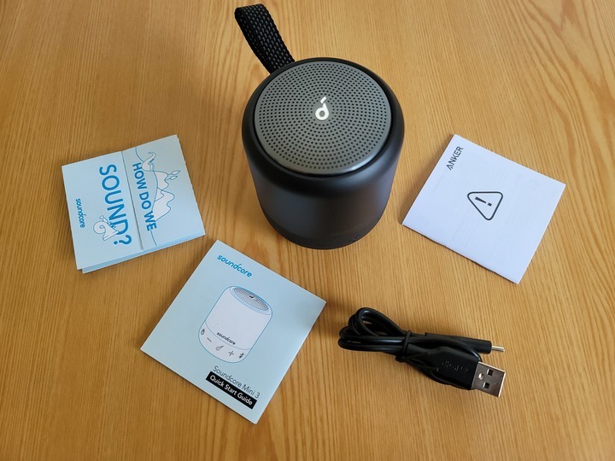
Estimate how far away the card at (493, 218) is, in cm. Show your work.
Edges: (427, 177), (543, 236)
Actual size ≈ 7.7 cm
Size in pixels = √((543 - 427)² + (236 - 177)²) = 130 px
Focal length ≈ 440 px
Depth = focal length × actual size / size in pixels = 440 × 7.7 / 130 = 26.1 cm
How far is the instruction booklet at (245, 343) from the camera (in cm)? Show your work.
Edges: (273, 271), (197, 387)
Actual size ≈ 7.6 cm
Size in pixels = √((273 - 197)² + (387 - 271)²) = 139 px
Depth = focal length × actual size / size in pixels = 440 × 7.6 / 139 = 24.1 cm
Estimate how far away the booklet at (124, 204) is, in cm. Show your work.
Edges: (69, 221), (192, 186)
Actual size ≈ 7.8 cm
Size in pixels = √((192 - 69)² + (221 - 186)²) = 128 px
Depth = focal length × actual size / size in pixels = 440 × 7.8 / 128 = 26.8 cm
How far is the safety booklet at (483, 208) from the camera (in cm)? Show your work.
Edges: (428, 177), (543, 236)
Actual size ≈ 7.7 cm
Size in pixels = √((543 - 428)² + (236 - 177)²) = 129 px
Depth = focal length × actual size / size in pixels = 440 × 7.7 / 129 = 26.3 cm
